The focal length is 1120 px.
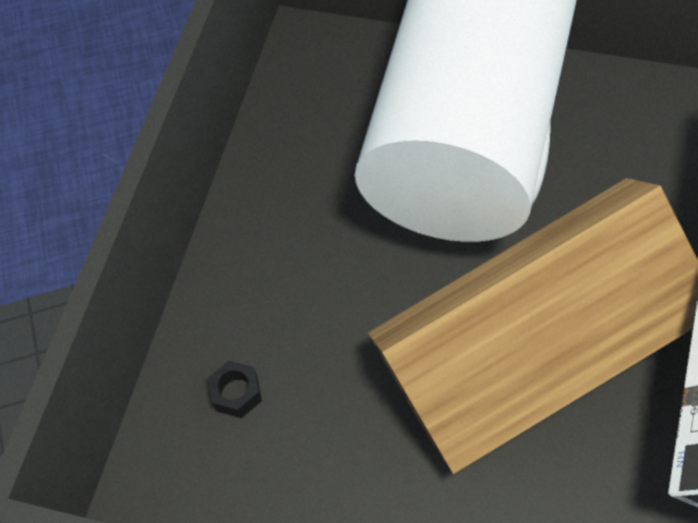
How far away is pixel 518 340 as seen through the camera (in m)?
0.410

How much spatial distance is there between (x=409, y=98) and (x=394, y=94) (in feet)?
0.033

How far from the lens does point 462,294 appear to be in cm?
41.4

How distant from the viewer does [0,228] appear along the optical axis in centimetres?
51.7

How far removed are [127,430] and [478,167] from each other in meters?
0.180

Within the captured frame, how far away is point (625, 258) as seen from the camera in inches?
16.20

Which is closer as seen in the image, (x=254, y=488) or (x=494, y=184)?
(x=494, y=184)

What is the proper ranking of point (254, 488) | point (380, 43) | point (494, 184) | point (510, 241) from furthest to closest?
point (380, 43) → point (510, 241) → point (254, 488) → point (494, 184)

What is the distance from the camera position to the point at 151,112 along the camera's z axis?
0.447 metres

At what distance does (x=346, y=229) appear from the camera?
497 millimetres

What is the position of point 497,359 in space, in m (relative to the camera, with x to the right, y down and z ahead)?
(0.054, 0.036, 0.410)

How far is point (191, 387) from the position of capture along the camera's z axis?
0.466 m

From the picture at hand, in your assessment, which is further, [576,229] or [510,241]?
[510,241]

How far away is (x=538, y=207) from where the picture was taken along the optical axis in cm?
49.5

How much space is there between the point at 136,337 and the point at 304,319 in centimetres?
7.1

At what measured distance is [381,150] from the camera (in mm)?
412

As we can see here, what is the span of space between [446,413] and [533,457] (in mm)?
52

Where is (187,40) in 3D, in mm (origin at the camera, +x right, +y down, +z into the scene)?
(-67, -91, 464)

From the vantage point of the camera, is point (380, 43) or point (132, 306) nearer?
point (132, 306)

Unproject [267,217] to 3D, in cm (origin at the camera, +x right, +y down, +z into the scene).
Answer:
(-3.6, -2.0, 50.4)

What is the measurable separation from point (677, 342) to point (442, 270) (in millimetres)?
102

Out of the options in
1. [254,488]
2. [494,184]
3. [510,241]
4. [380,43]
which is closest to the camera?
[494,184]

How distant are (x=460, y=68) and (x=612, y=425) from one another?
15.3cm
